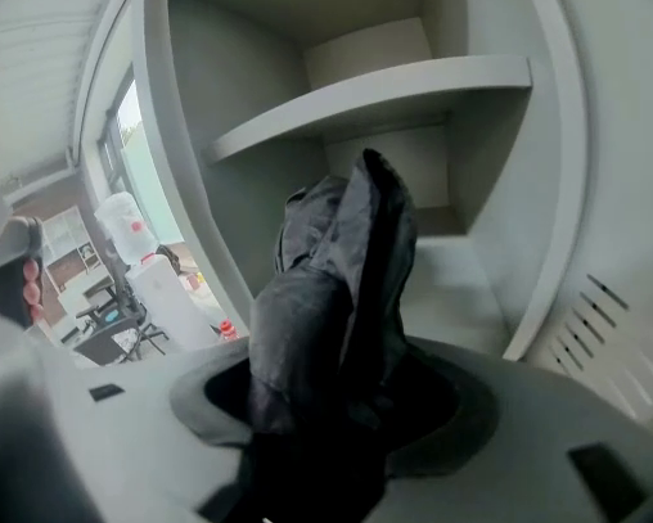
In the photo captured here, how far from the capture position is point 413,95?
8.9 centimetres

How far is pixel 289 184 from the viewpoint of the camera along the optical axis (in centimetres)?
30.8

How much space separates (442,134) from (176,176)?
46.9 centimetres

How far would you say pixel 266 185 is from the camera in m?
0.256

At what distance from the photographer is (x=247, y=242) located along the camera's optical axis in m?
0.229

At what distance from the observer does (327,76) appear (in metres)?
0.323

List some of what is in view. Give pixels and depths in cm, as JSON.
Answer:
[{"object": "flat grey shelf", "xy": [370, 94], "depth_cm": 9.5}, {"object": "black collapsed umbrella", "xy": [332, 276], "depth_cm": 8.5}]

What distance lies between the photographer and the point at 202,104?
0.459ft

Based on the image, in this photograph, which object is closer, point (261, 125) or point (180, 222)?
point (261, 125)

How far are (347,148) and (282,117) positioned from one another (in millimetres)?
354

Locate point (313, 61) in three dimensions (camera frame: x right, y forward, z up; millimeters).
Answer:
(-33, 307, 453)

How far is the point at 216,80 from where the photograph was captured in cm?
14.4

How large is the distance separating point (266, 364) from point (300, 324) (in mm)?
24

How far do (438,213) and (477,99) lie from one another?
10.89 inches

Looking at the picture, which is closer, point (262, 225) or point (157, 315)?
point (262, 225)

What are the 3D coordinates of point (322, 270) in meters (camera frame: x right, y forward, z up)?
(-0.002, 0.088, -0.004)

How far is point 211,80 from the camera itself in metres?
0.138

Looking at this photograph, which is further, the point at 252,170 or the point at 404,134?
the point at 404,134
